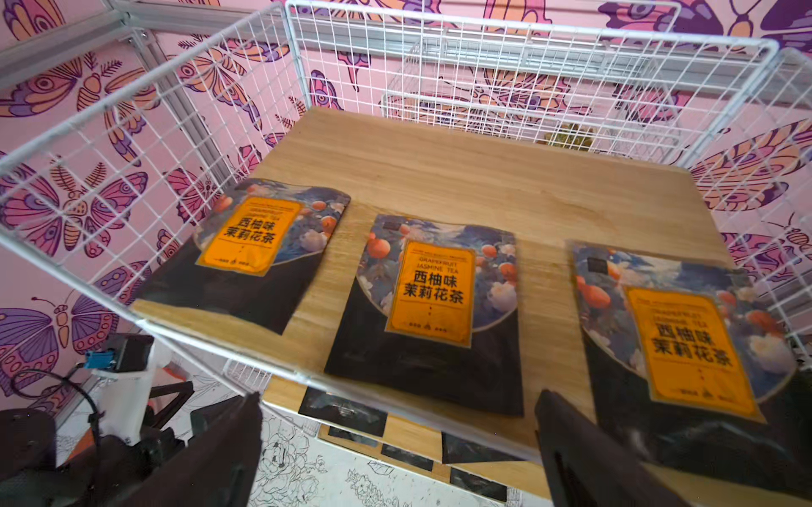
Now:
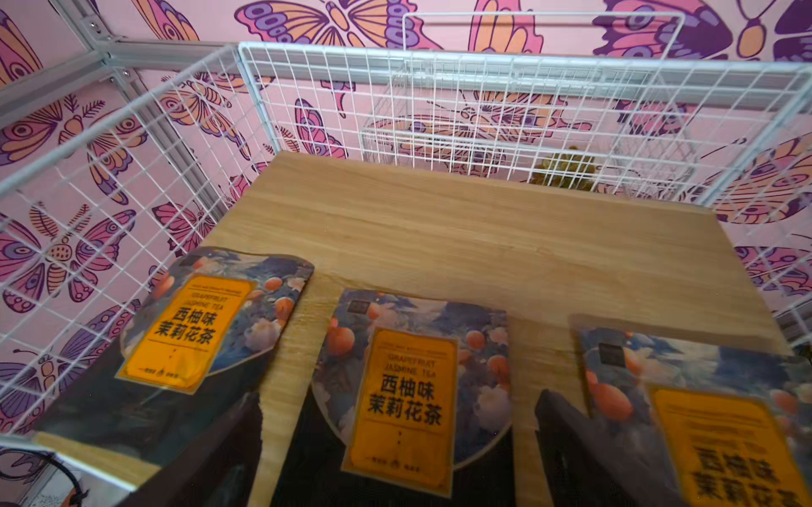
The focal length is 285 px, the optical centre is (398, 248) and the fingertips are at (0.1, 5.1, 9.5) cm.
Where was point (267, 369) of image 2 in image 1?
[318, 267]
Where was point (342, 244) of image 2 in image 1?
[373, 182]
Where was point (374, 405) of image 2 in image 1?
[409, 290]
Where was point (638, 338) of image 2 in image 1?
[619, 254]
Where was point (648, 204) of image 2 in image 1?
[636, 163]
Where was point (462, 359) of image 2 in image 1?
[478, 263]
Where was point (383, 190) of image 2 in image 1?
[407, 142]
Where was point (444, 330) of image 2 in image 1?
[463, 244]
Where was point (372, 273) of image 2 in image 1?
[401, 204]
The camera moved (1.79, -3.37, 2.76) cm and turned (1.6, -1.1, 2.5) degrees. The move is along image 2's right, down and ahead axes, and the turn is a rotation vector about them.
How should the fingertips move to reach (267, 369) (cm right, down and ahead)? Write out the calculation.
Same point in image 1: (318, 267)
Lens distortion: small, but non-square pixels can throw off triangulation
Depth by eye: about 12.3 cm
Right of the camera: about -5.7 cm
Down from the camera: about 4.8 cm
Offset = (right, down, depth) - fingertips = (-5.7, 4.8, 12.3) - (0.1, 5.1, 9.5) = (-5.8, -0.3, 2.8) cm
If I closed now, would that point be between the fingertips? no
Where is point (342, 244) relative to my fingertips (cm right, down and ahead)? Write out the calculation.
Same point in image 1: (373, 182)
Lens distortion: small, but non-square pixels can throw off triangulation
Depth by eye: about 16.4 cm
Right of the camera = (x - centre x) * depth / focal length = (342 - 398) * 16.4 / 285 = -3.2 cm
Down from the camera = (y - centre y) * depth / focal length = (244 - 248) * 16.4 / 285 = -0.2 cm
Offset = (right, down, depth) - fingertips = (-3.2, -0.2, 16.4) - (0.1, 5.1, 9.5) = (-3.3, -5.3, 6.9) cm
If I closed now, would that point be between the fingertips? no
